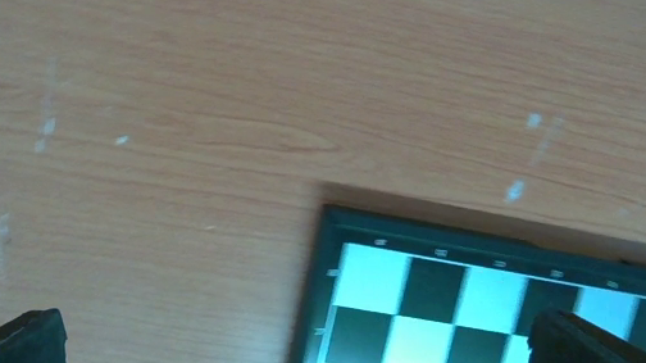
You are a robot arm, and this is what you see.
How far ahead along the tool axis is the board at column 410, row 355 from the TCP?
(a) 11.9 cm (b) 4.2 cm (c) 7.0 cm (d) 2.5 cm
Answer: (a)
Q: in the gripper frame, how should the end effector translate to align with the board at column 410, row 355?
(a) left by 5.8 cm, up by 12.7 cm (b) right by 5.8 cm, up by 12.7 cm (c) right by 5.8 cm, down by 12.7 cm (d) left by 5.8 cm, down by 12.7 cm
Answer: (c)
